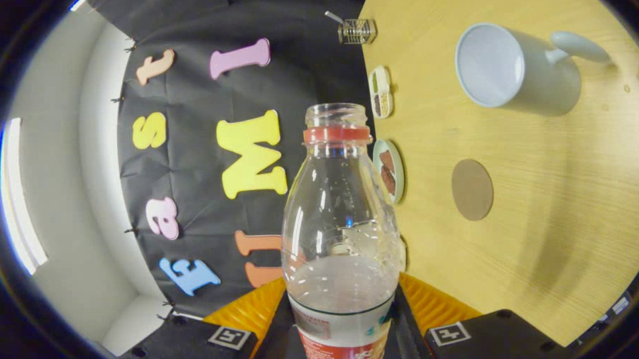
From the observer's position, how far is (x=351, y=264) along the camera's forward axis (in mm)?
95

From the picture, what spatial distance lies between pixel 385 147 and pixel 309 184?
502 millimetres

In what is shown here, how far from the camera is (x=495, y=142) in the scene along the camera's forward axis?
220 mm

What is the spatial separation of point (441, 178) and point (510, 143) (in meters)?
0.18

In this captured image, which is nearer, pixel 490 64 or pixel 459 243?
pixel 490 64

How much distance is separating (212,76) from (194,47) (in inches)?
10.77

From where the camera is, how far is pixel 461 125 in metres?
0.28

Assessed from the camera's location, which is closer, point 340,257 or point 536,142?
point 340,257

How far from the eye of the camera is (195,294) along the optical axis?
1.04 meters

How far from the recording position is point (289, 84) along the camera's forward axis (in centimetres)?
82.4

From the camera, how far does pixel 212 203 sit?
935 mm

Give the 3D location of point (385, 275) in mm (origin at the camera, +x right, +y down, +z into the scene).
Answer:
(31, 52, 98)

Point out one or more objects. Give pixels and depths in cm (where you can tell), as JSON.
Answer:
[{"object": "table", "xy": [561, 257]}, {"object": "bottle", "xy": [339, 250], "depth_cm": 9.5}]

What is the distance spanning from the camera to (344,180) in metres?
0.10

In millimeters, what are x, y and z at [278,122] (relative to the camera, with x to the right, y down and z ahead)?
(-157, -247, 848)

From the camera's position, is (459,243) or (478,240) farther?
(459,243)

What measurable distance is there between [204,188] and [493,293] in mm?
1041

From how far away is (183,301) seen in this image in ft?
3.48
